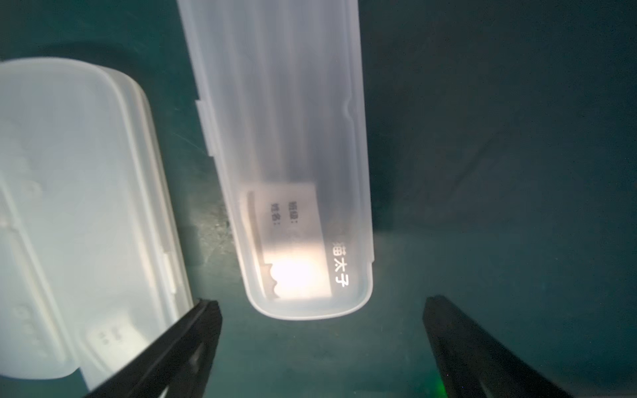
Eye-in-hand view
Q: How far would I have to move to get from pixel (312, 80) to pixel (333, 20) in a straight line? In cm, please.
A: 2.7
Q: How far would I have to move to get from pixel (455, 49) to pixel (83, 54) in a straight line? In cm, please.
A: 19.4
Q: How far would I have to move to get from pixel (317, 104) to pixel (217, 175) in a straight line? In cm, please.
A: 6.9
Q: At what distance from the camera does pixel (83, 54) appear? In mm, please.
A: 118
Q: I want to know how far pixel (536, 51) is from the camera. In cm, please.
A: 11.2
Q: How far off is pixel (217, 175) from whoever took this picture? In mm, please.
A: 131
